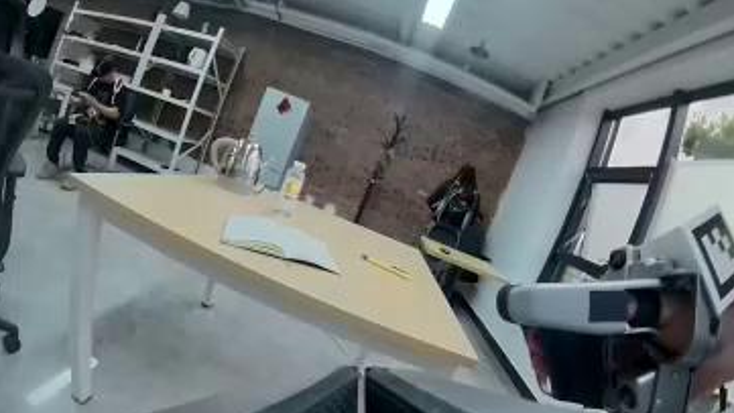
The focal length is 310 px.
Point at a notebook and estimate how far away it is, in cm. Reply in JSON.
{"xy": [247, 230], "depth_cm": 72.8}
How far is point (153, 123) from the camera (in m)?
3.649
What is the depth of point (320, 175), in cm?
384.0
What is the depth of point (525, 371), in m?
2.092
